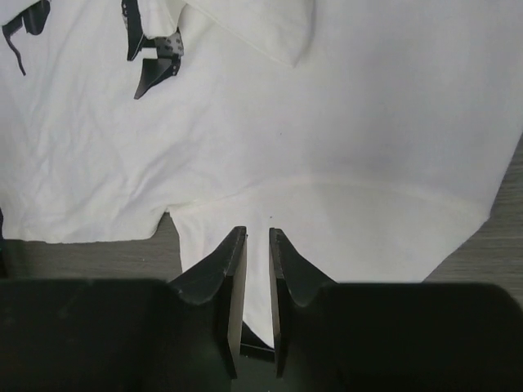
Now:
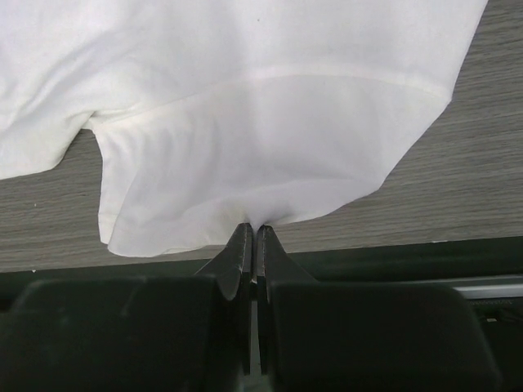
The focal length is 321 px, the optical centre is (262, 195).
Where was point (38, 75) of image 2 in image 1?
[138, 173]
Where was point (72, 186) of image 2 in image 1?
[163, 251]
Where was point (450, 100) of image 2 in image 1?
[487, 217]
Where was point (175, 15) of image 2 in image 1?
[218, 131]
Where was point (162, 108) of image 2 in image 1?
[214, 203]
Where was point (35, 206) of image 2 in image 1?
[143, 260]
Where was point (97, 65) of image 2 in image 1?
[170, 168]
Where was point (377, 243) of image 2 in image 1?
hidden
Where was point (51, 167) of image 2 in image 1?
[149, 237]
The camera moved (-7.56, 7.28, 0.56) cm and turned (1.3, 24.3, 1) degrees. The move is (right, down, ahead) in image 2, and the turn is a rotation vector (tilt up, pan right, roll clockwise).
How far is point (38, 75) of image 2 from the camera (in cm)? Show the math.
Same point in image 1: (138, 173)
Lens distortion: small
Corrected for the turn = (138, 173) rotated by (-1.3, -24.3, -1) degrees = (-64, 179)
Disparity in y = 179 - 75 = 104 px
Pixels from centre = 179 - 195 = -16 px
Depth = (focal length × move down - pixels from centre × move ahead) / disparity = (321 × 7.28 - (-16) × 0.56) / 104 = (2336.88 - (-8.96)) / 104 = 2345.84 / 104 = 22.6 cm
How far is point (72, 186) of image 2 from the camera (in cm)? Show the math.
Same point in image 1: (163, 251)
Lens distortion: small
Corrected for the turn = (163, 251) rotated by (-1.3, -24.3, -1) degrees = (-21, 279)
Disparity in x = -21 - 72 = -93 px
Pixels from centre = -21 - 262 = -283 px
Depth = (focal length × move right - pixels from centre × move ahead) / disparity = (321 × (-7.56) - (-283) × 0.56) / (-93) = (-2426.76 - (-158.48)) / (-93) = -2268.28 / (-93) = 24.4 cm
